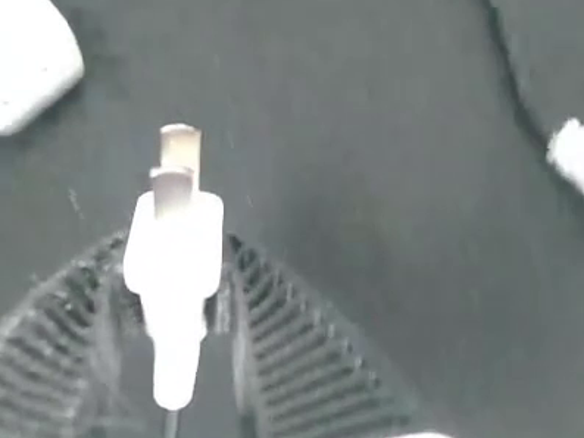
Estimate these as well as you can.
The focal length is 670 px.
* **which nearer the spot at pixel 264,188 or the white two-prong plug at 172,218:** The white two-prong plug at 172,218.
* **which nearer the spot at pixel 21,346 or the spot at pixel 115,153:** The spot at pixel 21,346.
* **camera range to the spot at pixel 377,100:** 193 mm.
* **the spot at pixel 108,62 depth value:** 171 mm.
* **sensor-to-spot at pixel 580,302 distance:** 218 mm.
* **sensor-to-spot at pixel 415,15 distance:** 193 mm.
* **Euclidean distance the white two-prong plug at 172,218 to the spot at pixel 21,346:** 31 mm.
